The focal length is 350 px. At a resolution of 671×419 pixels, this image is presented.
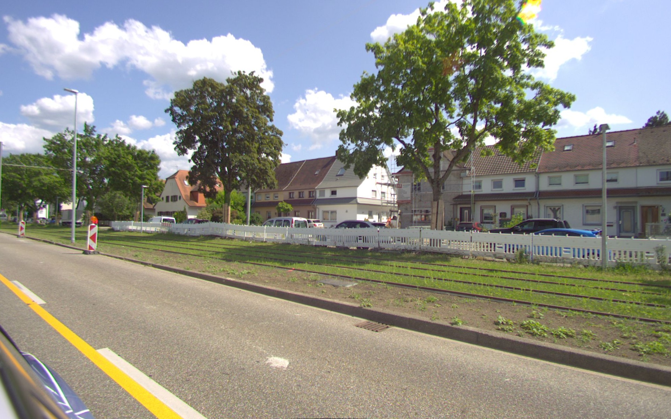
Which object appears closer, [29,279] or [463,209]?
[29,279]

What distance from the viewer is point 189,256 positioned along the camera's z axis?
47.4 feet

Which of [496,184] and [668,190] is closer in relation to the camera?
[668,190]

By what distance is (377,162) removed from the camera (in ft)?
55.7

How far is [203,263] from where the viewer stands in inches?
486

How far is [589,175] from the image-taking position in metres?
26.5

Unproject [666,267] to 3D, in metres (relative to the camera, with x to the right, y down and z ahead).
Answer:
(9.98, 1.71, 10.35)

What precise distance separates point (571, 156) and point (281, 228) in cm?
2462

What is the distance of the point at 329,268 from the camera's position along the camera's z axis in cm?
1120

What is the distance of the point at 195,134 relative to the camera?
88.4ft

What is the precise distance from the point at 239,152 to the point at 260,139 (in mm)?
4101

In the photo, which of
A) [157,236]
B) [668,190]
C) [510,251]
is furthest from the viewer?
[157,236]

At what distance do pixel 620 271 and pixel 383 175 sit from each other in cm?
3499

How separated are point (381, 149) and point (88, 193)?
48474 millimetres

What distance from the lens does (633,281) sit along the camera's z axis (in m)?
9.47

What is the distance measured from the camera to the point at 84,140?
4941 cm

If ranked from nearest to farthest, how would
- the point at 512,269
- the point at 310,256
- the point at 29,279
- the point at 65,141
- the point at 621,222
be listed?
the point at 29,279
the point at 512,269
the point at 310,256
the point at 621,222
the point at 65,141

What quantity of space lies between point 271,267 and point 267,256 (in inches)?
169

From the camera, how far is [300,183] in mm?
48785

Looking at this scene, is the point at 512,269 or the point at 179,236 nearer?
the point at 512,269

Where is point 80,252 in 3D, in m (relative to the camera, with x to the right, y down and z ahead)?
(-11.24, 1.95, 15.72)

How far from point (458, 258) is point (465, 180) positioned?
20.5 metres

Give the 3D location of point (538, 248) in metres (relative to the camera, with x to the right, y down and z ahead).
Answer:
(7.56, 1.43, 12.69)
